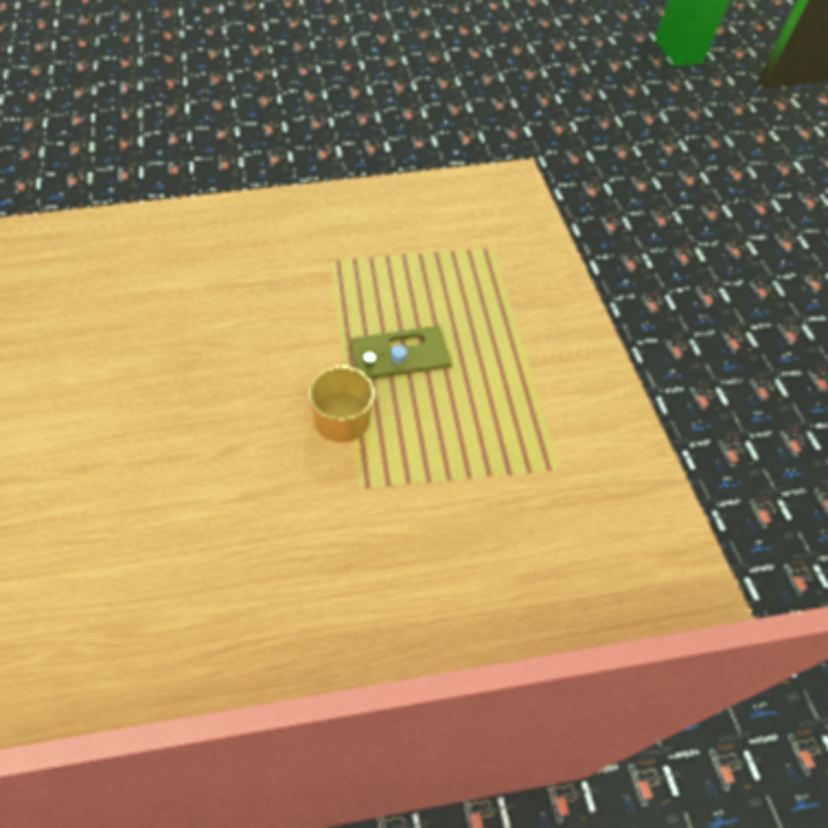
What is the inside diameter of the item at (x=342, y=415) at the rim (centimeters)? ~8.4 cm
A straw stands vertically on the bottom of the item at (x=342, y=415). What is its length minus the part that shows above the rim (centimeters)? ~5.9 cm
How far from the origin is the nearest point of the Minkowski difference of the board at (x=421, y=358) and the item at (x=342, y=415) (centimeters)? ~2.8 cm
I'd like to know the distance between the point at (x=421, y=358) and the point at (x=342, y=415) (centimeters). ~15.2 cm
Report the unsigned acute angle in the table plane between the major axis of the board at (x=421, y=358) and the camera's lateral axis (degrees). ~13°
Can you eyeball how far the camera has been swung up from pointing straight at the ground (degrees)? ~34°
